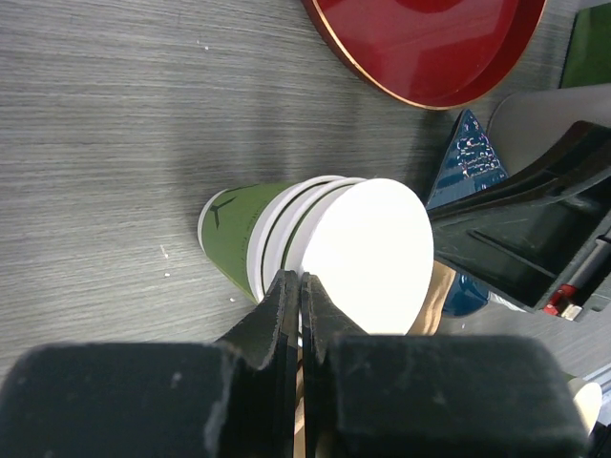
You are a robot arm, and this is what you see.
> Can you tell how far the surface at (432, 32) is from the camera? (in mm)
342
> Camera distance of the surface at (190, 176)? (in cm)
26.6
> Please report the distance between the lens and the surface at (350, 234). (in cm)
16.1
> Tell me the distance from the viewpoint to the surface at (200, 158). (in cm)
26.7
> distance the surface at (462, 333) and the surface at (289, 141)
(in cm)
33.2
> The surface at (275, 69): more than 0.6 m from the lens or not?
no
